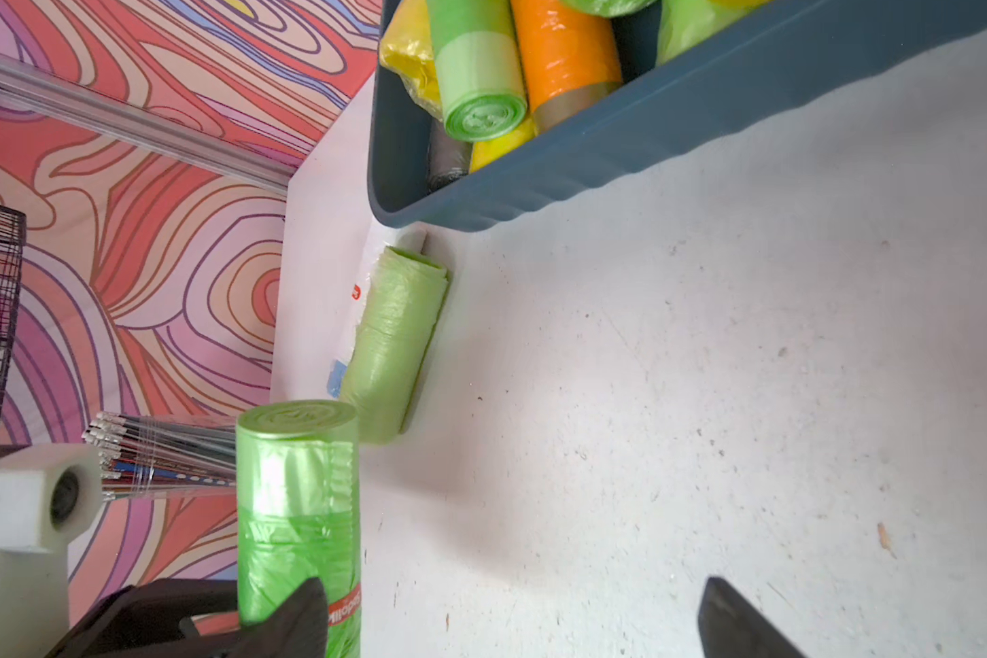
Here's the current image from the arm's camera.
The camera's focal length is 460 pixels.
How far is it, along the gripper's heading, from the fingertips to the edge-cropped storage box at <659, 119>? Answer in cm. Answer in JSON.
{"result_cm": 11.4}
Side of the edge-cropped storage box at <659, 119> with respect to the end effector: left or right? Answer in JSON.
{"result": "right"}
